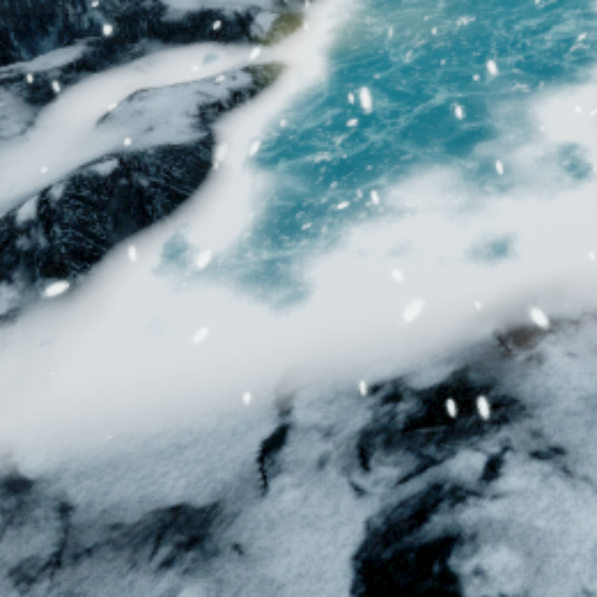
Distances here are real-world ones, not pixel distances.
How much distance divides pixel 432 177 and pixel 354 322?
1.66 metres

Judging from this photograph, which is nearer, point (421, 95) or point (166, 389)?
point (166, 389)

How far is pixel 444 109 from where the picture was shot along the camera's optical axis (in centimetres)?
666

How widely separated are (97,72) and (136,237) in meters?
3.10

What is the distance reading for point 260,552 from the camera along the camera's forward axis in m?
3.65

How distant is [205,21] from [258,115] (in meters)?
1.92

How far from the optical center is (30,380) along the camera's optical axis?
5.27 metres

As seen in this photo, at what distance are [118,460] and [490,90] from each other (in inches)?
178

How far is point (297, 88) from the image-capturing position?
7234mm

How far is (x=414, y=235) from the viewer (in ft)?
17.7

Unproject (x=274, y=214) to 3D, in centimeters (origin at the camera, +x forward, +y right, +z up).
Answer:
(614, -17, 72)

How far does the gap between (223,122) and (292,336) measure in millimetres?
2699

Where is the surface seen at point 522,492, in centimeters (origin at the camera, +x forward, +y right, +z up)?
(333, 101, -84)

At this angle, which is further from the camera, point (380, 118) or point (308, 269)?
point (380, 118)

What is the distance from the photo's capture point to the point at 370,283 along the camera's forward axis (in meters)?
5.22

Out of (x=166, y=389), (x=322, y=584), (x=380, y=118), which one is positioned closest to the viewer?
(x=322, y=584)

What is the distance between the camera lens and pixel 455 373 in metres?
4.15

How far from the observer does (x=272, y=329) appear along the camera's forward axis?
16.8 ft

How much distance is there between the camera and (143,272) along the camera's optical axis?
582cm

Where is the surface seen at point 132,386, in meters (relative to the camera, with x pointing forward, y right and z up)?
(5.04, -0.99, -0.50)

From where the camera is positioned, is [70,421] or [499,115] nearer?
[70,421]

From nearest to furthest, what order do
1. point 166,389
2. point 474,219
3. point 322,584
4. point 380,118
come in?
point 322,584
point 166,389
point 474,219
point 380,118

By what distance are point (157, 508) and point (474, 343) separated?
1.88 meters
